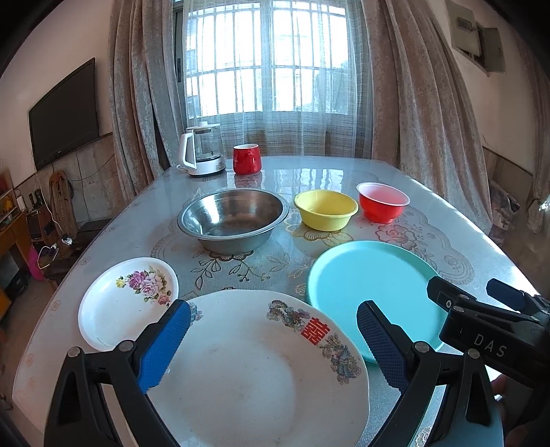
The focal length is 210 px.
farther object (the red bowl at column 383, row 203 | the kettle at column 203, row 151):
the kettle
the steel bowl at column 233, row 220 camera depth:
38 cm
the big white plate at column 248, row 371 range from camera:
16 cm
